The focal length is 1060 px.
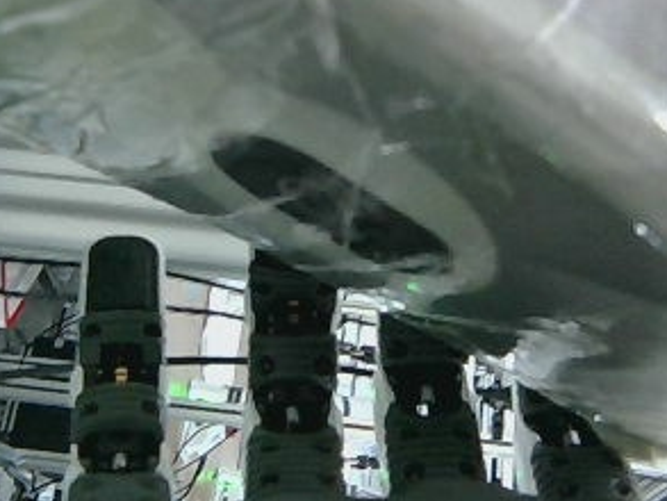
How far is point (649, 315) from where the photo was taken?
11.5cm

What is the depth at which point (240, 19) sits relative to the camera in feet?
0.320

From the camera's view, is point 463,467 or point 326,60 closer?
point 326,60

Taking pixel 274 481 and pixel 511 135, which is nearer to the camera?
pixel 511 135

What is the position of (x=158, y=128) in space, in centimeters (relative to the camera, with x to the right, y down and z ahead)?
(-2.0, -1.4, 12.2)

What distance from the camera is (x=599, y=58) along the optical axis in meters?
0.089

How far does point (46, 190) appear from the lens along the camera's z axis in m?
0.477

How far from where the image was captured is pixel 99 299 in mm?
200

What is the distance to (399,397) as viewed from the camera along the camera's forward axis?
204 millimetres

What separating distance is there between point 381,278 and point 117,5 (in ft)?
0.166

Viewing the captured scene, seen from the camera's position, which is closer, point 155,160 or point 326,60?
point 326,60

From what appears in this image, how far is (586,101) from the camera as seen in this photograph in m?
0.089

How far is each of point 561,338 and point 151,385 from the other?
0.293ft

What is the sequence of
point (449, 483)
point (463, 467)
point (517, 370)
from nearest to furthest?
point (517, 370) → point (449, 483) → point (463, 467)

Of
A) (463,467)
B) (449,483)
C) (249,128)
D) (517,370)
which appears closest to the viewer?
(249,128)

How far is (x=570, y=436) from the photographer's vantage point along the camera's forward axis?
8.03 inches

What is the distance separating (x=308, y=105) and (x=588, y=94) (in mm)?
29

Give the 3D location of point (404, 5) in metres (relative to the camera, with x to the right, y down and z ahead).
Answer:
(0.006, -0.020, 0.086)

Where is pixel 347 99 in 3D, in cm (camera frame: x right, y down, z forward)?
(0.1, -1.5, 10.2)

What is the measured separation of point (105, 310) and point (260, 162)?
0.087m

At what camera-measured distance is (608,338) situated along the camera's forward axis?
0.124 metres

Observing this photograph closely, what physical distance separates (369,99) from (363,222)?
0.99 inches

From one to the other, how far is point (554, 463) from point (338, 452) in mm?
43
